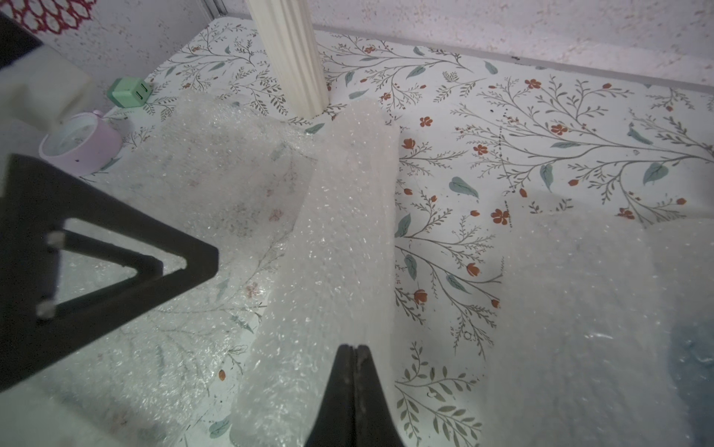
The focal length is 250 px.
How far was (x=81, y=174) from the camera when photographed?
35.5 centimetres

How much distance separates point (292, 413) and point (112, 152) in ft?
1.45

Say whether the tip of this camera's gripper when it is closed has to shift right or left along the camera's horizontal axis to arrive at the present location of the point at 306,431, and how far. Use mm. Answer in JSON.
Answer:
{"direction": "left", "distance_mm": 25}

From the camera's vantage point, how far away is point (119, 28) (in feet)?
1.48

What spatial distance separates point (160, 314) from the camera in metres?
0.25

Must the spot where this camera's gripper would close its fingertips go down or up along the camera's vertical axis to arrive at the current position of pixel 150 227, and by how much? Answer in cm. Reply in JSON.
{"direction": "up", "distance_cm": 4.7}

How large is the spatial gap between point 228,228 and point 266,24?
20.4 cm

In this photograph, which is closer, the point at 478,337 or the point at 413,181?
the point at 478,337

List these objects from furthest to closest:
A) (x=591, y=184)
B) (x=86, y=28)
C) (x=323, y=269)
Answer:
1. (x=86, y=28)
2. (x=591, y=184)
3. (x=323, y=269)

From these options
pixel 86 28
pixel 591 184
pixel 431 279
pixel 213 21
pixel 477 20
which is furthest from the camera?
pixel 213 21

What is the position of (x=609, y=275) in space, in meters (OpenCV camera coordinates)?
(0.152, 0.031, 0.148)

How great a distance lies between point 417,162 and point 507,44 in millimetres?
257

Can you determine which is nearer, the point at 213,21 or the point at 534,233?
the point at 534,233

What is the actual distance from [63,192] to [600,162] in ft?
1.31

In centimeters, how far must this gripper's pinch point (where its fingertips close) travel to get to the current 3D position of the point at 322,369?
5.5

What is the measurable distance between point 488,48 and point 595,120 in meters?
0.19

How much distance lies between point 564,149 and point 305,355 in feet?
1.06

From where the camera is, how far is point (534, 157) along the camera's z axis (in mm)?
273

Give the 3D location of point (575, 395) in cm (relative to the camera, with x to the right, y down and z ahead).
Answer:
(11.1, 8.2, 12.4)

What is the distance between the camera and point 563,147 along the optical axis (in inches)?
10.77

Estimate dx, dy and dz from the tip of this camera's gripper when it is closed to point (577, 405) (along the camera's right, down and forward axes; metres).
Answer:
(0.109, 0.035, 0.027)

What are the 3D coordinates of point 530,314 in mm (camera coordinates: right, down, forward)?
(111, 56, 157)

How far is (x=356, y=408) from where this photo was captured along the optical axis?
66 mm

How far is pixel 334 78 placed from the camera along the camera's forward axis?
381mm

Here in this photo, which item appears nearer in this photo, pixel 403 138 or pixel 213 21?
pixel 403 138

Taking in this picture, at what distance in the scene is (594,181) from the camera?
0.25 m

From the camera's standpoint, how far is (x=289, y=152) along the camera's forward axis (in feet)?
1.06
